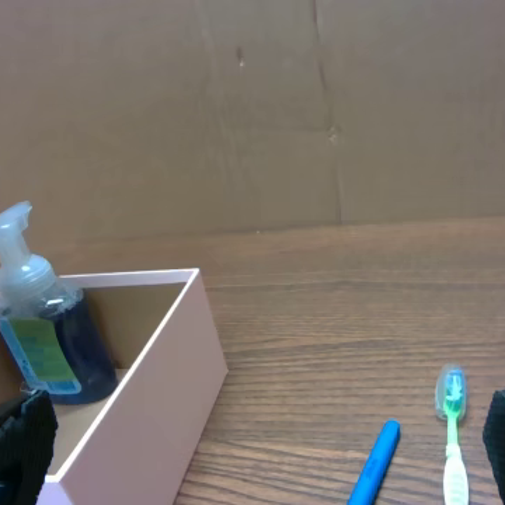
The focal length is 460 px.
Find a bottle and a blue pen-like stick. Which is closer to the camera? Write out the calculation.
Bottle: pixel (41, 314), depth ~ 35.2 cm
Blue pen-like stick: pixel (372, 476), depth ~ 26.9 cm
Depths: 26.9 < 35.2
Answer: blue pen-like stick
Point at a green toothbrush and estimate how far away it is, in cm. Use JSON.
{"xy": [450, 383], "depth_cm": 31.2}
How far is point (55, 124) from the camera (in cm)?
67.0
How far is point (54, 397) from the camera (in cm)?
39.0
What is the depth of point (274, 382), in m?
0.38
